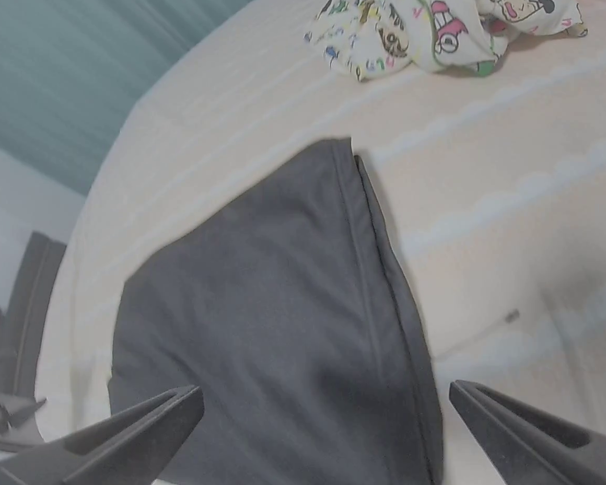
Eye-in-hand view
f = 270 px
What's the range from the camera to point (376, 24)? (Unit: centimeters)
21.7 cm

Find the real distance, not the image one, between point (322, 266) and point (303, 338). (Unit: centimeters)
4.3 cm

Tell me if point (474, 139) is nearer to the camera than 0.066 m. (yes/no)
no

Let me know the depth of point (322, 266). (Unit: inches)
6.2 in

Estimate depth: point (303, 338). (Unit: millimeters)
146 mm

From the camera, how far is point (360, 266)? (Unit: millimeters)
142 mm

